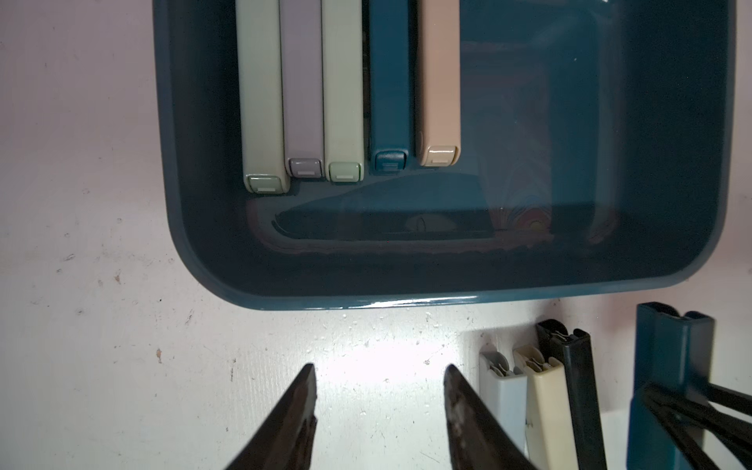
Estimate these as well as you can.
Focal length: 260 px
<question>How far the fingers are from the pale green case @ (263, 102)?</question>
<answer>Roughly 17.5 cm.</answer>
<question>If I want the fingers aimed exactly at the lilac-grey case @ (302, 81), how do I shift them without going forward?</question>
<answer>Left 5.0 cm and up 9.2 cm.</answer>
<question>how much distance between gripper fingers and the glossy black case @ (578, 387)</question>
<answer>Roughly 21.4 cm.</answer>
<question>how far do the fingers have to go forward to get to the dark teal case @ (667, 366)</question>
<answer>Roughly 6.3 cm.</answer>
<question>For the fingertips to meet the light grey case @ (502, 391), what sideways, vertical and forward/back shift is required?</question>
<answer>Right 9.8 cm, down 10.6 cm and forward 6.6 cm.</answer>
